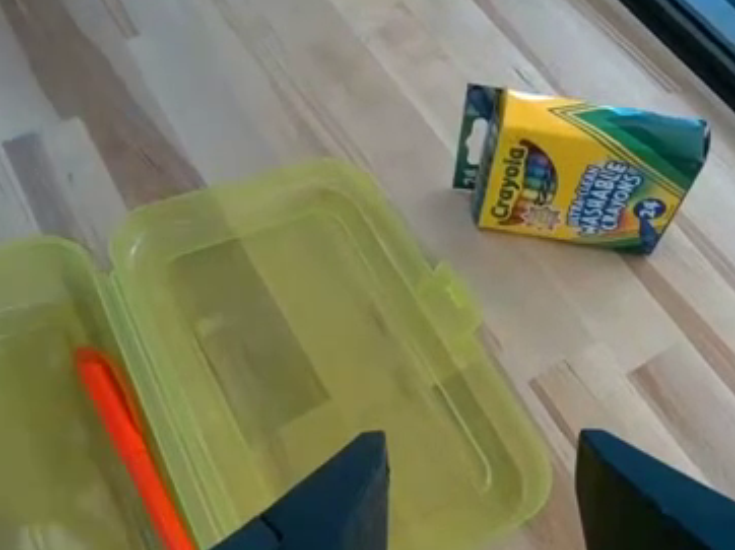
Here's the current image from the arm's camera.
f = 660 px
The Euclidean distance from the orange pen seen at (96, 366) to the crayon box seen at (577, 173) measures 0.249 m.
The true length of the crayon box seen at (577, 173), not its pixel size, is 0.120 m.
